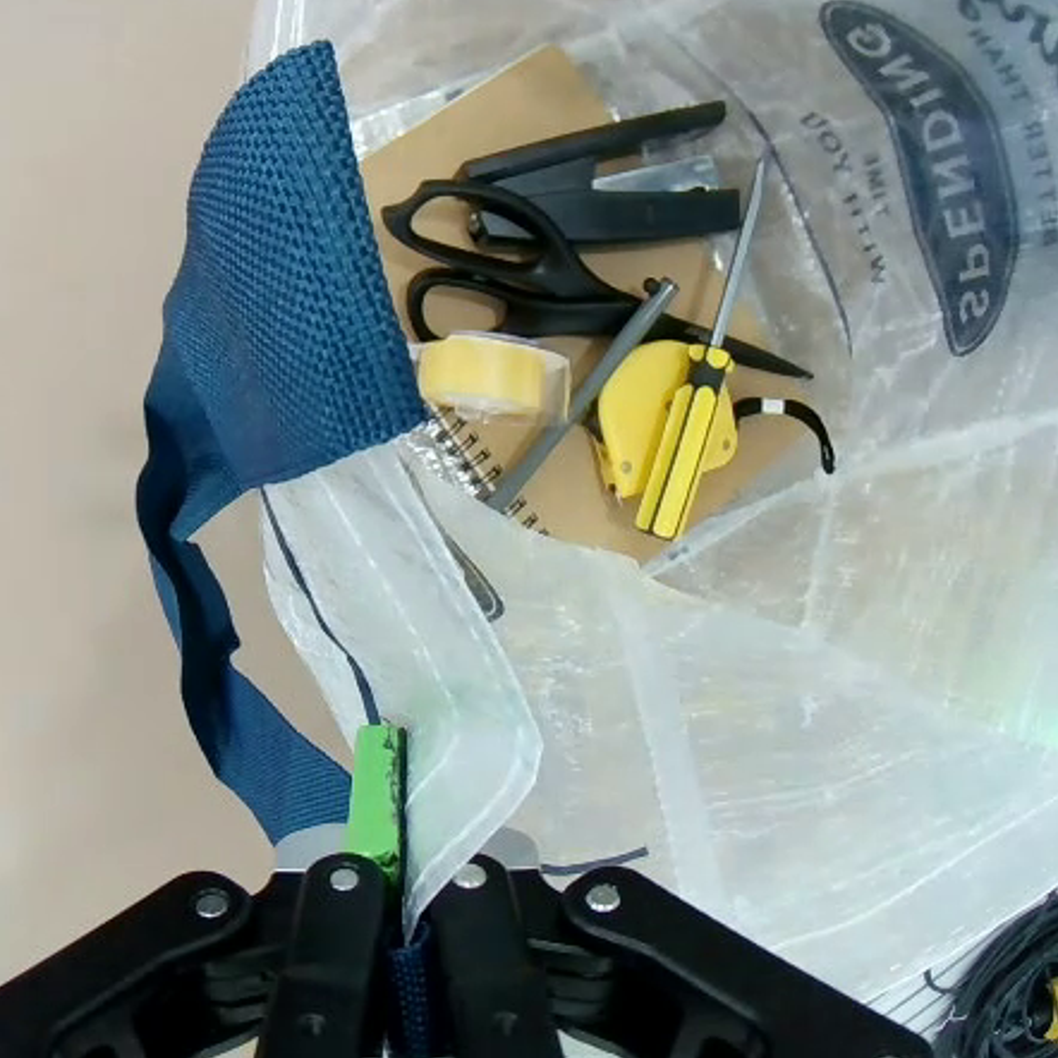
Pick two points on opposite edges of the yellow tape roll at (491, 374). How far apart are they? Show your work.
True span: about 3.7 cm
Opposite edges: (483, 425), (500, 338)
Span in pixels = sqrt((500 - 483)^2 + (425 - 338)^2) = 89 px
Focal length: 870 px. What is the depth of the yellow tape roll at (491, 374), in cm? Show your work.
Distance from the camera = focal length * true span / span in pixels = 870 * 3.7 / 89 = 36.2 cm
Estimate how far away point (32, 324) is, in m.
0.35
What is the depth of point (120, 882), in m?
0.38
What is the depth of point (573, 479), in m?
0.38
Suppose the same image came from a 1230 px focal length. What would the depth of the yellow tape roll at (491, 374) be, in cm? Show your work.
Distance from the camera = focal length * true span / span in pixels = 1230 * 3.7 / 89 = 51.1 cm
